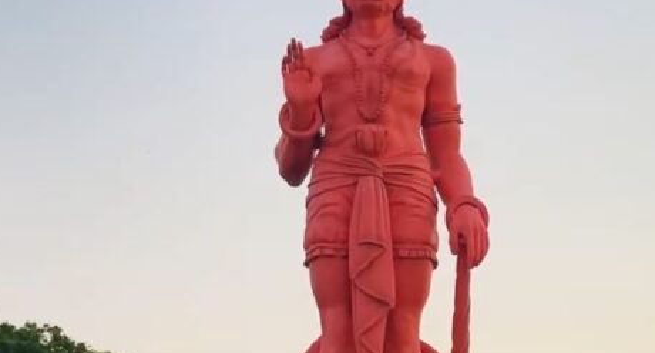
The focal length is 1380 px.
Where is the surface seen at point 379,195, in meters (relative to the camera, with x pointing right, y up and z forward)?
(0.71, -0.26, 18.92)

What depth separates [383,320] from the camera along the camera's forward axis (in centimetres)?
1879

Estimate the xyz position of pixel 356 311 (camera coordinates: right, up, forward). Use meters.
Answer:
(0.40, -1.84, 18.82)

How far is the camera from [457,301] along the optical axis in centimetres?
1875

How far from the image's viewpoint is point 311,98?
18807 mm

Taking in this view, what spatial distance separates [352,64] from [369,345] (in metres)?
3.91

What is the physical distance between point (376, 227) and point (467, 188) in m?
1.68

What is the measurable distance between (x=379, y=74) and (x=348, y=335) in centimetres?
364

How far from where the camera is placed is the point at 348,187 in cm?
1915

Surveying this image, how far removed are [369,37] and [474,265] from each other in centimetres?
361

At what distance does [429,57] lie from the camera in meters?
19.8

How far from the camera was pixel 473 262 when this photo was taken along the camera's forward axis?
18744mm

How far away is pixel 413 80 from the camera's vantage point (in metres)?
19.5

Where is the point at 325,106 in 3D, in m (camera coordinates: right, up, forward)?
(-0.03, 0.99, 19.46)

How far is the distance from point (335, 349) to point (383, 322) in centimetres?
78

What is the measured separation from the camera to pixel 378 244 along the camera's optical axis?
18695 mm

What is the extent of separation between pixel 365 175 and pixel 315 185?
2.80 ft

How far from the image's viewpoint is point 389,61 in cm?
1934
